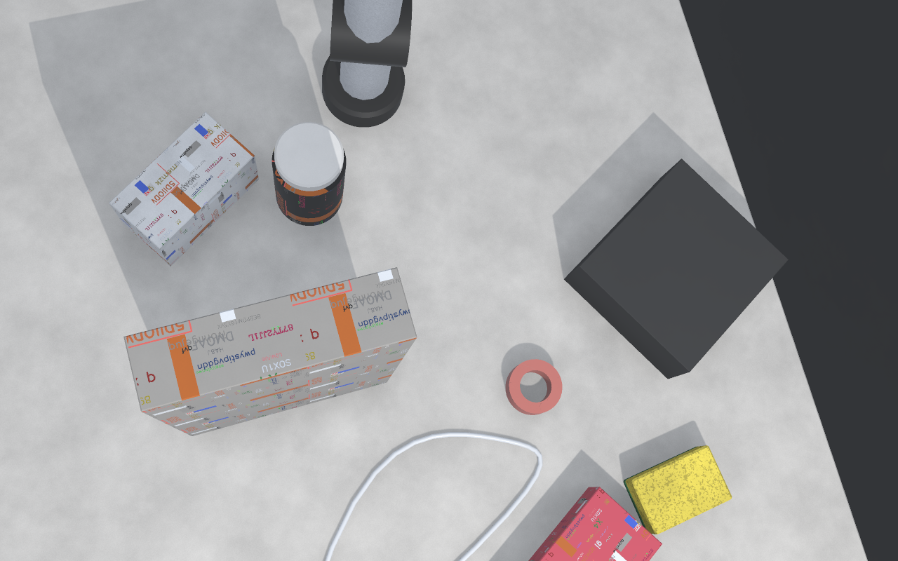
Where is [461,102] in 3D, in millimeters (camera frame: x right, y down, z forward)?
(14, -190, 1042)

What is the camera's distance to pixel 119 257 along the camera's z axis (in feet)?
3.143

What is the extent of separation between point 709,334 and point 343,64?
0.442 metres

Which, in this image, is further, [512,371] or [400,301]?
[512,371]

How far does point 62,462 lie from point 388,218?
389mm

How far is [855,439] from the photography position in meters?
1.199

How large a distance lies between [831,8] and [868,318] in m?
0.349

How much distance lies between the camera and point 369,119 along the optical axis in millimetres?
996

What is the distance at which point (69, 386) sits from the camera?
92.6cm

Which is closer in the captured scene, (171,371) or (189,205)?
(171,371)

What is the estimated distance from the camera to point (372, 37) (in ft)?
2.805

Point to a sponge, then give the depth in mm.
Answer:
(677, 489), 954 mm

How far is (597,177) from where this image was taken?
1044 mm

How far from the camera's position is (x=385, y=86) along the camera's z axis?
0.991 meters

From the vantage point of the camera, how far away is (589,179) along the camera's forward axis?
1.043 meters

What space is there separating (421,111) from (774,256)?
39.1 centimetres

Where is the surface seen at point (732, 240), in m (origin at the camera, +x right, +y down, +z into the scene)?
(0.284, -0.040, 0.982)
